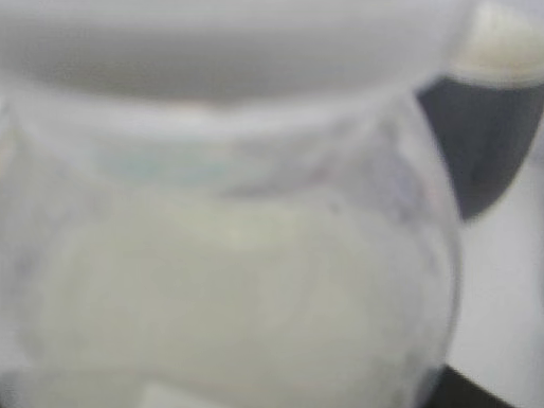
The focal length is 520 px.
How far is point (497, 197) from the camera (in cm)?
26.1
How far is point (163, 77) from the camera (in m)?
0.288
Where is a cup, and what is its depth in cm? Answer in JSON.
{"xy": [485, 109], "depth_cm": 21.9}
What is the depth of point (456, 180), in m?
0.243
